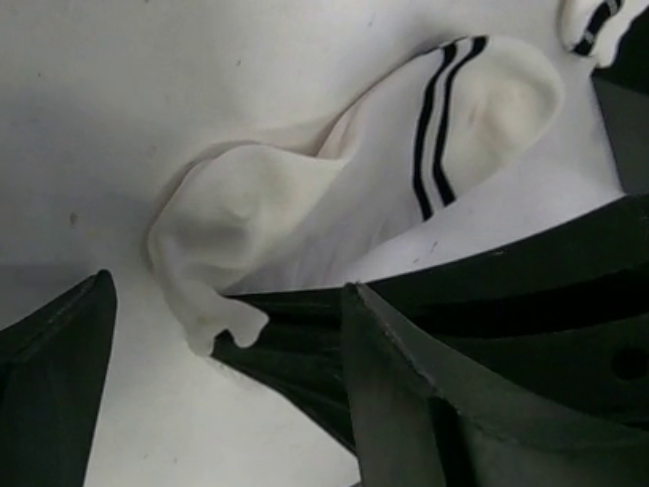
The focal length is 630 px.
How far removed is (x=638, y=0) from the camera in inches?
13.18

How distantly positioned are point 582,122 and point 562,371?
32.9 cm

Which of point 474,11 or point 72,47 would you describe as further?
point 474,11

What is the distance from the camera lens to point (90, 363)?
0.12 meters

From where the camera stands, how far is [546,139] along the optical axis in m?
0.39

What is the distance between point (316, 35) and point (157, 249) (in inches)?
2.88

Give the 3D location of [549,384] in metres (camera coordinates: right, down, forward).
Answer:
(0.048, 0.030, 0.142)

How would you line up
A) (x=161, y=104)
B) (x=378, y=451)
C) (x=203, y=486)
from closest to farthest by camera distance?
(x=378, y=451), (x=161, y=104), (x=203, y=486)

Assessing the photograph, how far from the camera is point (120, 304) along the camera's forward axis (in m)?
0.16

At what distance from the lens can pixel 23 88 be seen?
0.364 feet

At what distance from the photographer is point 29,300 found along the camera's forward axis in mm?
138

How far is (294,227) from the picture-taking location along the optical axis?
0.666ft

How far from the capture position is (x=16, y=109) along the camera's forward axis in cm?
11.2

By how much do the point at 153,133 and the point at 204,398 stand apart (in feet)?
0.38

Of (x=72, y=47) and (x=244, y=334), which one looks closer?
(x=72, y=47)

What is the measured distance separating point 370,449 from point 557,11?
0.25 m

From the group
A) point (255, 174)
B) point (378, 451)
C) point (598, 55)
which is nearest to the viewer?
point (378, 451)

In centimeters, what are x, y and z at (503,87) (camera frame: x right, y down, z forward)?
(6.9, -6.2, 25.2)

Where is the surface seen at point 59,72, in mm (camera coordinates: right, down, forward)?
(-52, -33, 116)

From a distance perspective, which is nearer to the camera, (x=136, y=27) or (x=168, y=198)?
(x=136, y=27)

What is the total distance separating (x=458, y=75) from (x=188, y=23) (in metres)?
0.13

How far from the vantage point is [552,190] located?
0.46 meters
